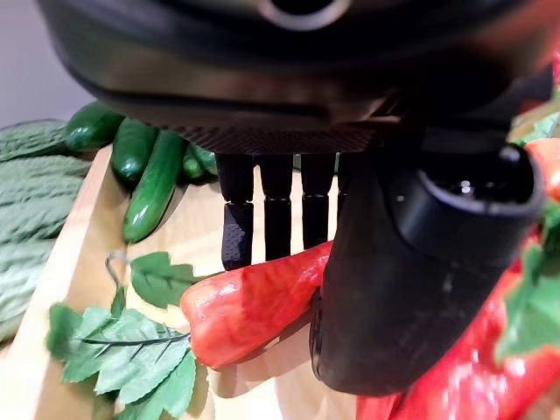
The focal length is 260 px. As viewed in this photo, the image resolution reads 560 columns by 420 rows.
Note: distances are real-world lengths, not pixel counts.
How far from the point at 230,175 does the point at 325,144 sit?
2.47 inches

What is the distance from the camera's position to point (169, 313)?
15.7 centimetres

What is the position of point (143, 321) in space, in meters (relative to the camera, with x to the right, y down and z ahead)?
(-0.080, 0.054, 0.143)

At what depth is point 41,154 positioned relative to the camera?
35.8 centimetres

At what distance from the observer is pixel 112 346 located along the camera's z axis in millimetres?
123

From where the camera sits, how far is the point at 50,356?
10.0cm

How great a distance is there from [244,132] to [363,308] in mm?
55

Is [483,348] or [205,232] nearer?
[483,348]

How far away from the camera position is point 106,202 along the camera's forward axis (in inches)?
8.16

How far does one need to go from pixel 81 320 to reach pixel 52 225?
0.129m

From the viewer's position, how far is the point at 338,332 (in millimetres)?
73

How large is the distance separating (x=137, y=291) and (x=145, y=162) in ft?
0.492

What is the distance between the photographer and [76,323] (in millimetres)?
119

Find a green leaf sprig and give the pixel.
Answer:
(132,350)

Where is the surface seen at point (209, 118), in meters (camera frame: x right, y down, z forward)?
(-0.019, -0.023, 0.061)

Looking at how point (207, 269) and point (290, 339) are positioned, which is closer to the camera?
point (290, 339)

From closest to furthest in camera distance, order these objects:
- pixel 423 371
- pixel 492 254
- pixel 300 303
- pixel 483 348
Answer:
pixel 492 254 < pixel 423 371 < pixel 483 348 < pixel 300 303

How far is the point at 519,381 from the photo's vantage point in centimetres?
8.5
